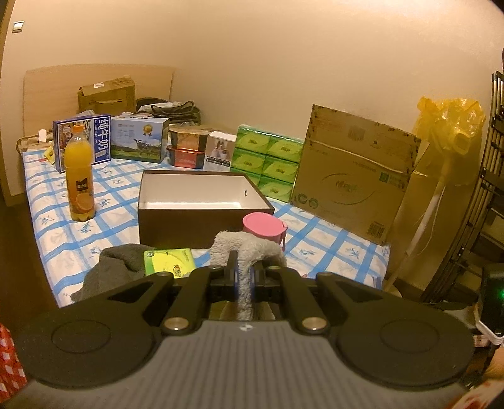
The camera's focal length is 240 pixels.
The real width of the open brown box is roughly 34 centimetres.
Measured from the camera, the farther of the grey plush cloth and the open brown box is the open brown box.
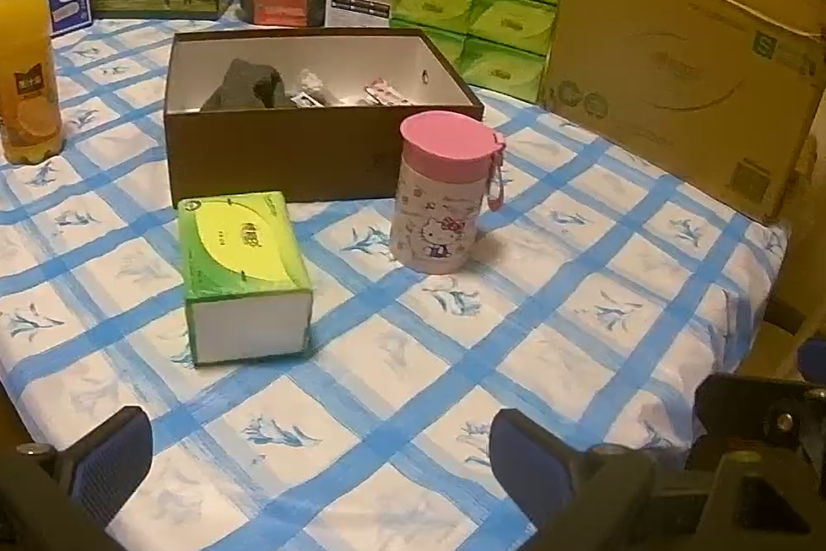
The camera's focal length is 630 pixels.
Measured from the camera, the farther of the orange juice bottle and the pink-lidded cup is the orange juice bottle.
